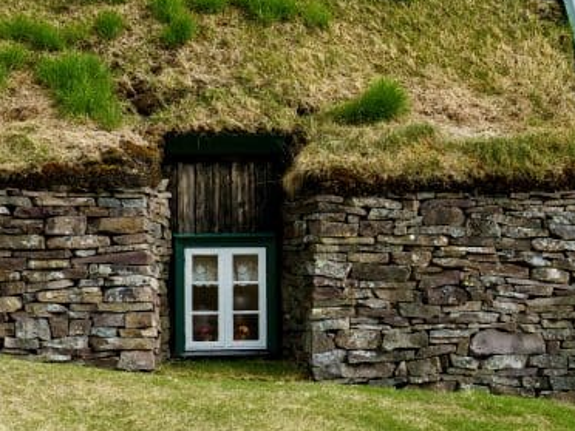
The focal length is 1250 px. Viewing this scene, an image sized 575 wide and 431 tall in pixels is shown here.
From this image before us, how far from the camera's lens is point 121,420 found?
1847 centimetres

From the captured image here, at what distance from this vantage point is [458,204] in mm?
23625

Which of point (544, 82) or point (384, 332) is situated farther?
point (544, 82)

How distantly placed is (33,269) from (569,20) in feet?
45.9

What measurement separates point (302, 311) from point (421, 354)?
2536mm

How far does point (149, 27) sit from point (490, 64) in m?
7.74

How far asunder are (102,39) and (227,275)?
6239 mm

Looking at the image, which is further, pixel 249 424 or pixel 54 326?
pixel 54 326

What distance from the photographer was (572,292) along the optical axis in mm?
23425

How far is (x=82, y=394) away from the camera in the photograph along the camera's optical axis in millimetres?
19780

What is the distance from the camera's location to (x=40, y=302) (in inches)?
919

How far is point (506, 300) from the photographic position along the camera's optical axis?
76.7ft

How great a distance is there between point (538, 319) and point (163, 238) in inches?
299

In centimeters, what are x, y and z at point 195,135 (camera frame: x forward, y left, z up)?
(2602, 185, 164)

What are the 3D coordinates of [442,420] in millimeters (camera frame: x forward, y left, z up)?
(19865, -2477, -3287)

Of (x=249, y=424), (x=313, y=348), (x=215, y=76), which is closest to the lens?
(x=249, y=424)

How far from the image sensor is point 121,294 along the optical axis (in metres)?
23.4

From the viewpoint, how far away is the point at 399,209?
927 inches

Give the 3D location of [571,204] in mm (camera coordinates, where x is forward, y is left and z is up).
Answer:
(23695, -5450, 211)

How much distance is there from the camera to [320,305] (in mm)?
23222

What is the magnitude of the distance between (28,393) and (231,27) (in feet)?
39.6

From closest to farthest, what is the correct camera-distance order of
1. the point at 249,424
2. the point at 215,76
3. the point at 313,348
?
1. the point at 249,424
2. the point at 313,348
3. the point at 215,76

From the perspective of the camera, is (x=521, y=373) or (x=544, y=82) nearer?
(x=521, y=373)
